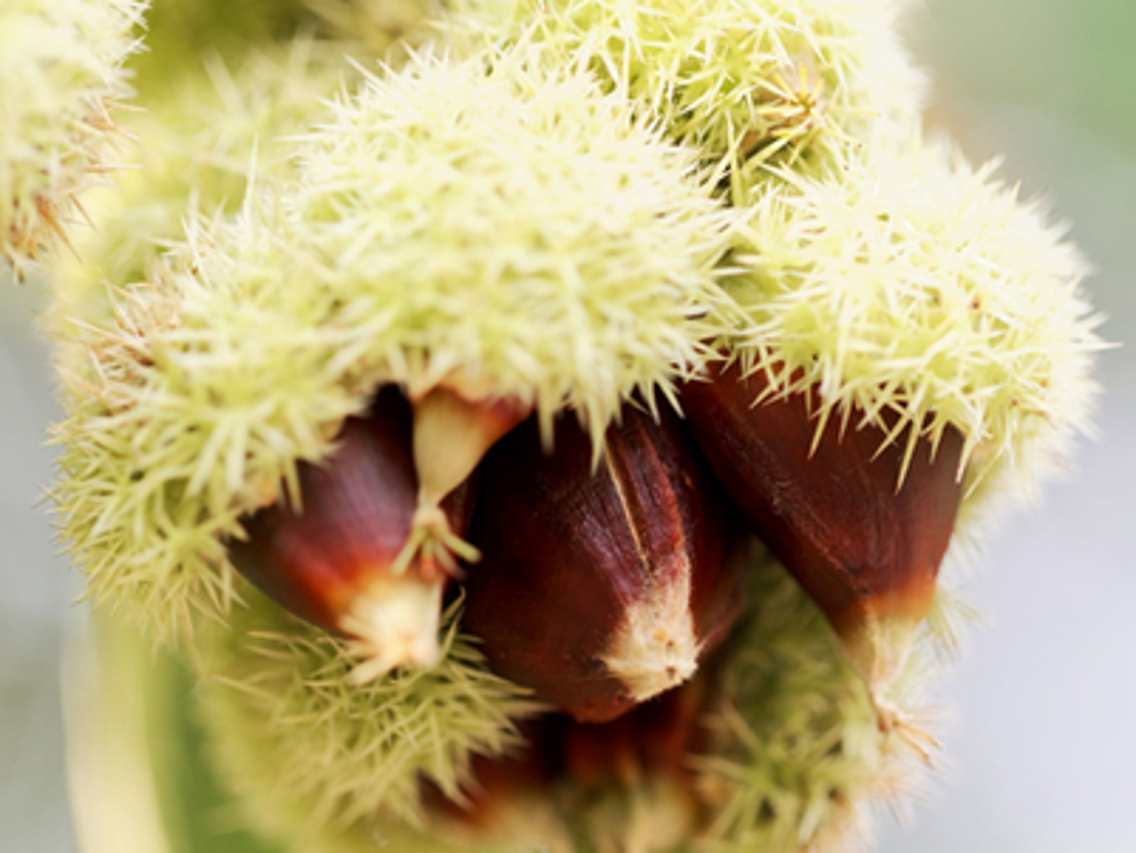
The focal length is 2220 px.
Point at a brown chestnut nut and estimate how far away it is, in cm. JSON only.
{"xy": [837, 508], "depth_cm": 14.6}
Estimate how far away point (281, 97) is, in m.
0.160
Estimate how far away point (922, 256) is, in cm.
14.0
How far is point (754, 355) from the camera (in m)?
0.142
